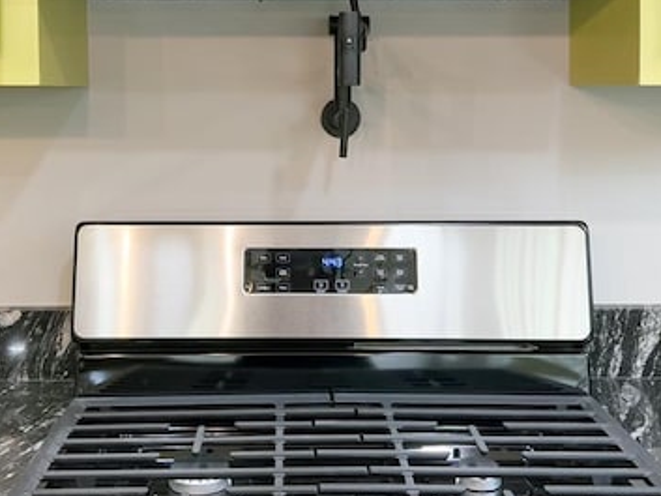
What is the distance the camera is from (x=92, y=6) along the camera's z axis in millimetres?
1619

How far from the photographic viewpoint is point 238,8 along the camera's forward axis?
64.0 inches

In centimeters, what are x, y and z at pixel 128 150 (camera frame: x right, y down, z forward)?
(-30, -14, 164)

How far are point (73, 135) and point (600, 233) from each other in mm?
798

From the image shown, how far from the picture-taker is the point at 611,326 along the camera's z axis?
166 centimetres

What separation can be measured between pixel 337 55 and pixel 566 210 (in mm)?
426

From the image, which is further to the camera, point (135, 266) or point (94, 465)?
point (135, 266)

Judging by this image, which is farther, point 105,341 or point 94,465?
point 105,341

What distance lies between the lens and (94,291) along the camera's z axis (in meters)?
1.53

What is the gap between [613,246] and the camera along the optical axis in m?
1.68

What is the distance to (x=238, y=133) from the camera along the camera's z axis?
5.39 feet

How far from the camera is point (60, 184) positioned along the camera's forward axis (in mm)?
1645

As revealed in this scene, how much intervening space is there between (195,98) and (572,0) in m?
0.57

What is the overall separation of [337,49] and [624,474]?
2.22 feet

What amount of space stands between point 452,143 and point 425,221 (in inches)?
6.5

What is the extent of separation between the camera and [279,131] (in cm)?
164

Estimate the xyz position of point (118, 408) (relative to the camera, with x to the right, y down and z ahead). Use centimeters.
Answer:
(-28, 21, 148)

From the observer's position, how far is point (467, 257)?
5.05 feet

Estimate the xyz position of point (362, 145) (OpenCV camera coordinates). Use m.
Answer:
(0.05, -0.15, 1.65)

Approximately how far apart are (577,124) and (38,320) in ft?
2.79

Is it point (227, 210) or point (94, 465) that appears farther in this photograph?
point (227, 210)
